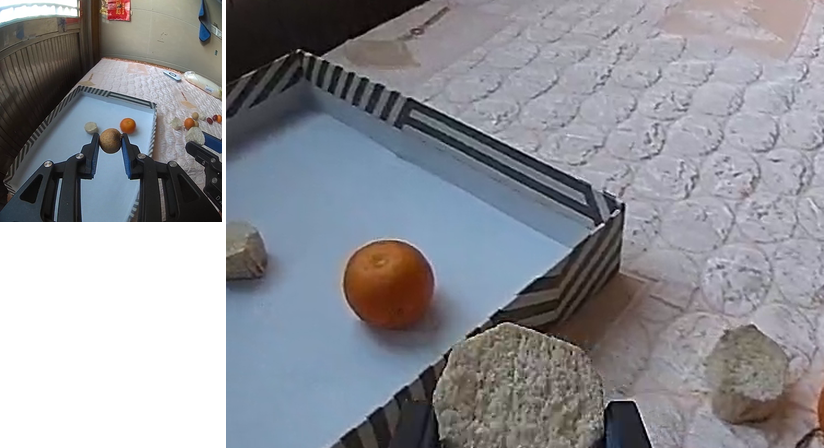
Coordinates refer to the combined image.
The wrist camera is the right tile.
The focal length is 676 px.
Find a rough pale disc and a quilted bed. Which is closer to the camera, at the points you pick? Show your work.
Rough pale disc: pixel (521, 412), depth ≈ 11.2 cm
Quilted bed: pixel (720, 133), depth ≈ 35.5 cm
Depths: 11.2 < 35.5
Answer: rough pale disc
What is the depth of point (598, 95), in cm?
39.0
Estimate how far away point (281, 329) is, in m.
0.256
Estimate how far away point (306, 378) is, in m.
0.239
